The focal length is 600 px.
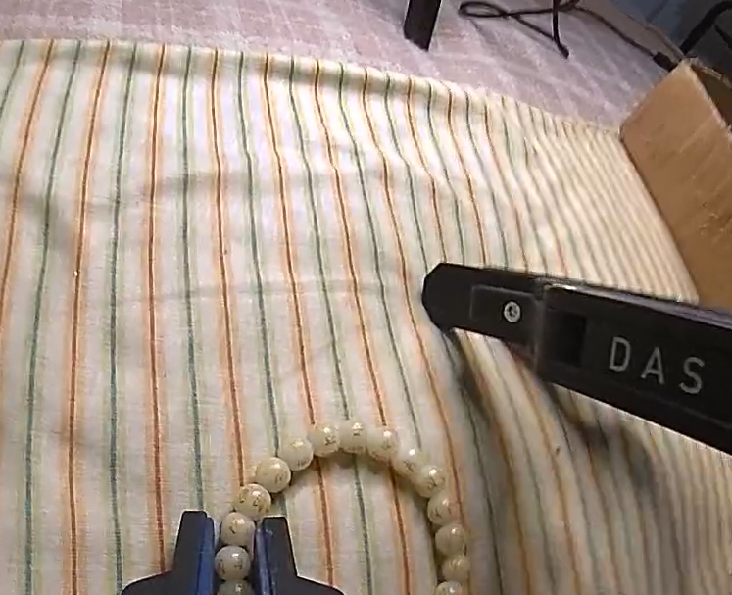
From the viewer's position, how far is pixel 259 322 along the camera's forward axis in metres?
0.150

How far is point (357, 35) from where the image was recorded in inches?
10.01

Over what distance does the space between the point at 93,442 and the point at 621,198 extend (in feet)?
0.846

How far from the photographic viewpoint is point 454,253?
196mm

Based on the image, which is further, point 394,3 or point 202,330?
point 394,3

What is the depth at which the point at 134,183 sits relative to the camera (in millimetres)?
156

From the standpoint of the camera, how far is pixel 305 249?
169mm

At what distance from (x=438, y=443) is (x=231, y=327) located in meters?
0.061

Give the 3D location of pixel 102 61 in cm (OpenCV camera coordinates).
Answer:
(-8.3, -8.2, 17.8)

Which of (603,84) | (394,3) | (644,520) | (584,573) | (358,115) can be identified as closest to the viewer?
(584,573)

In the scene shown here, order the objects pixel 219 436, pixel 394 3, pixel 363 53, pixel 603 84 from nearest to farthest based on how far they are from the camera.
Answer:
1. pixel 219 436
2. pixel 363 53
3. pixel 394 3
4. pixel 603 84

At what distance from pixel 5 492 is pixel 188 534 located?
4.0 centimetres

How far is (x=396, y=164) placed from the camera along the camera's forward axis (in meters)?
0.206

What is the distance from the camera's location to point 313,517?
12.9 cm

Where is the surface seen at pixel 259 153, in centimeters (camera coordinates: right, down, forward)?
(-3.1, -4.5, 18.2)

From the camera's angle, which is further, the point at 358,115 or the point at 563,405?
the point at 358,115

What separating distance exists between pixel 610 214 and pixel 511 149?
0.058 metres

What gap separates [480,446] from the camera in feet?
0.524

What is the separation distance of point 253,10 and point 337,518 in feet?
0.672

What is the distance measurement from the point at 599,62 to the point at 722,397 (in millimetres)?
379

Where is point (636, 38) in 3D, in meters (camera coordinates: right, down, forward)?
(0.268, -0.248, 0.499)

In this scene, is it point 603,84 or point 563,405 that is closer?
point 563,405

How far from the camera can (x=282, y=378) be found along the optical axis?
0.144m
